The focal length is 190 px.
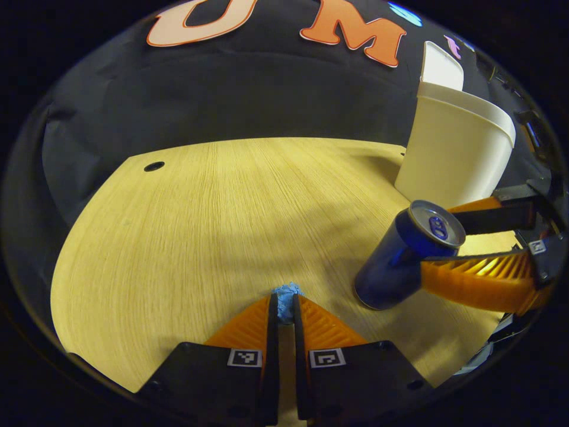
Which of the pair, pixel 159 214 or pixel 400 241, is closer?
pixel 400 241

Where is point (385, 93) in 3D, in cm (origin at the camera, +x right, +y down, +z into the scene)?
(34.6, -46.9, 45.8)

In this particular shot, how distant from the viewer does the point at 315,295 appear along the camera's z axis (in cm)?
18.8

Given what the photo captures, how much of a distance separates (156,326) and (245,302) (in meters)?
0.110

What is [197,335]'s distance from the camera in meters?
0.136

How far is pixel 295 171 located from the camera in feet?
1.314

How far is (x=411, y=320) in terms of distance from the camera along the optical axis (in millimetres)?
153

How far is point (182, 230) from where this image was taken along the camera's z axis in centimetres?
24.8

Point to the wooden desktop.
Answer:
(212, 225)

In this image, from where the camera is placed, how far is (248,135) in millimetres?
503

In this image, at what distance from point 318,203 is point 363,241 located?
0.106 m

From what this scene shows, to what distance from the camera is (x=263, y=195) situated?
0.327 m

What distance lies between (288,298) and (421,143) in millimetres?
394

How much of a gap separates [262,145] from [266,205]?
0.888 feet

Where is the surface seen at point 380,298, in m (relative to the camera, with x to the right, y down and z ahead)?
(0.094, 0.093, 0.151)

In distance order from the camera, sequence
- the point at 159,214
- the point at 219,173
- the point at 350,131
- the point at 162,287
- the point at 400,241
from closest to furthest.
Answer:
the point at 400,241, the point at 162,287, the point at 159,214, the point at 219,173, the point at 350,131

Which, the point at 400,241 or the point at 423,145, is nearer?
the point at 400,241

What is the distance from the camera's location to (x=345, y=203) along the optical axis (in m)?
0.330
